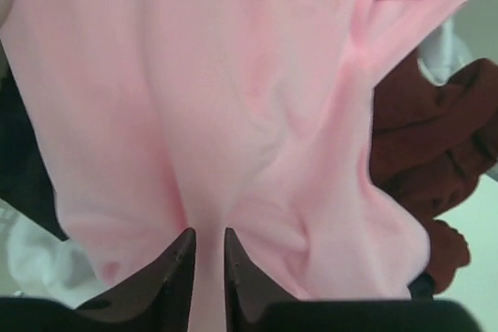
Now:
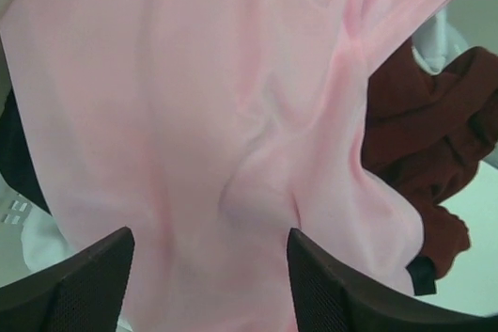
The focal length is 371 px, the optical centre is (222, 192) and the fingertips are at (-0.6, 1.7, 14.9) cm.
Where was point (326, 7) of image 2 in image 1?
[332, 13]
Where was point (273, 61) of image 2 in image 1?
[280, 68]
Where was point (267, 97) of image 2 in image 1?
[274, 105]
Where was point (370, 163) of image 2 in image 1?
[375, 176]
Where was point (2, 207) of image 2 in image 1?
out of view
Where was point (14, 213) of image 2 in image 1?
out of view
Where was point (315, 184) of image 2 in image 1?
[321, 199]
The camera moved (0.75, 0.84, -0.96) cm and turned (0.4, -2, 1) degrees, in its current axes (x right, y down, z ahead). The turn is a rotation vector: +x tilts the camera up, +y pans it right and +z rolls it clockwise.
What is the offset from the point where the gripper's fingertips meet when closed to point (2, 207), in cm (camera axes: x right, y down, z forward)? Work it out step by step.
In image 1: out of view, so can't triangulate
Depth ~ 23.4 cm
Right of the camera ~ -14.1 cm
Down from the camera ~ 0.9 cm
Offset = (right, down, depth) - fingertips = (-14.1, 0.9, 23.4) - (-0.6, 1.7, 14.9) = (-13.5, -0.8, 8.5) cm
Would the fingertips close on that exact spot? no
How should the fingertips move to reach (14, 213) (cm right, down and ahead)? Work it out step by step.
In image 1: out of view, so can't triangulate
Depth ~ 24.3 cm
Right of the camera ~ -13.8 cm
Down from the camera ~ 1.4 cm
Offset = (right, down, depth) - fingertips = (-13.8, 1.4, 24.3) - (-0.6, 1.7, 14.9) = (-13.2, -0.3, 9.4) cm
Would the fingertips close on that exact spot? no
